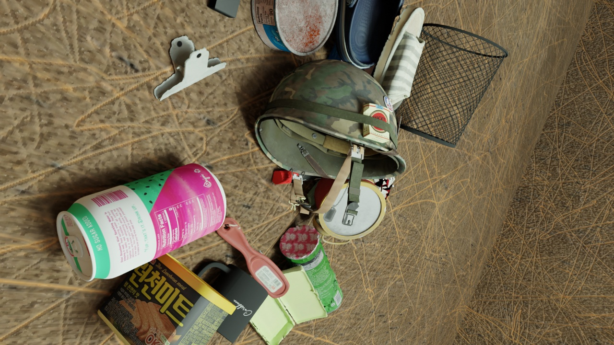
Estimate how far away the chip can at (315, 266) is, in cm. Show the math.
Edges: (288, 229), (342, 301)
Physical span across the view ≈ 17.2 cm
Span in the image = sqrt((342 - 288)^2 + (301 - 229)^2) = 90 px
Focal length ≈ 440 px
Depth = focal length * physical span / span in the image = 440 * 17.2 / 90 = 84.1 cm
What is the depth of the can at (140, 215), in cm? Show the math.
Edges: (63, 251), (222, 188)
Physical span across the view ≈ 19.0 cm
Span in the image = sqrt((222 - 63)^2 + (251 - 188)^2) = 171 px
Depth = focal length * physical span / span in the image = 440 * 19.0 / 171 = 48.9 cm
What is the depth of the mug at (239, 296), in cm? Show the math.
Edges: (197, 271), (255, 312)
Physical span across the view ≈ 10.5 cm
Span in the image = sqrt((255 - 197)^2 + (312 - 271)^2) = 71 px
Depth = focal length * physical span / span in the image = 440 * 10.5 / 71 = 65.1 cm
